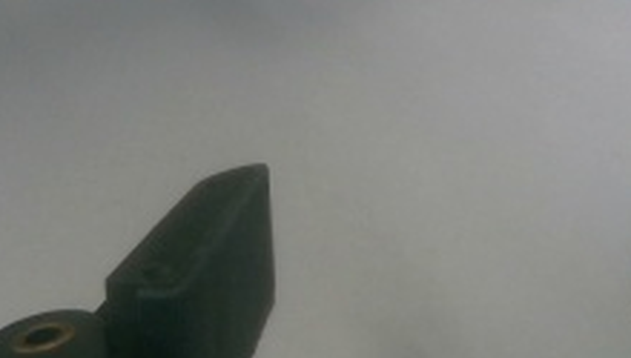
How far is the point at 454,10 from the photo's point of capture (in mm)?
273

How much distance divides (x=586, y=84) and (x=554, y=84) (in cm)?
1.2

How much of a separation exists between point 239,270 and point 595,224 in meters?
0.136

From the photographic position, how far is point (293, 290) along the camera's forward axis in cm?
17.9

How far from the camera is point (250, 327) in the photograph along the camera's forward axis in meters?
0.091

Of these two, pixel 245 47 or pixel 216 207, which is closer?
pixel 216 207

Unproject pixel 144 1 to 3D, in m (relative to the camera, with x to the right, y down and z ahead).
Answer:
(-0.076, -0.082, 0.297)

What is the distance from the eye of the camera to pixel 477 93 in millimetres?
232

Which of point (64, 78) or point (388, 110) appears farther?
point (64, 78)

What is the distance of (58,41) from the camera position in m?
0.279

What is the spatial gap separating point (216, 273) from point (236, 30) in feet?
0.693

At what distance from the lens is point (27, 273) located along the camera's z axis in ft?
0.633

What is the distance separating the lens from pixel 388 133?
0.220m

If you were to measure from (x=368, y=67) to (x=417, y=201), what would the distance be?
0.242ft

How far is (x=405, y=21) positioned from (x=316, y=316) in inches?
5.87

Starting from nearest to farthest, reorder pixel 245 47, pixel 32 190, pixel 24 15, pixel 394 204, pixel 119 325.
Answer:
pixel 119 325 → pixel 394 204 → pixel 32 190 → pixel 245 47 → pixel 24 15

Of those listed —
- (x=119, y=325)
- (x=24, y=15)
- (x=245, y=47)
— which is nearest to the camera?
(x=119, y=325)

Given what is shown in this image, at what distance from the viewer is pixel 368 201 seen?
0.199 m

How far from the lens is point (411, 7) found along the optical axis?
27.7 centimetres

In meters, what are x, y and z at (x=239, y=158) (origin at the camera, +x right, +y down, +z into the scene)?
(-0.025, -0.007, 0.218)

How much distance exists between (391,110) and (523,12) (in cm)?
9.0

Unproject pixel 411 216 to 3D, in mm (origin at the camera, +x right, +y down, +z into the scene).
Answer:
(30, 12, 193)

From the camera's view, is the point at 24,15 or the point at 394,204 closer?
the point at 394,204
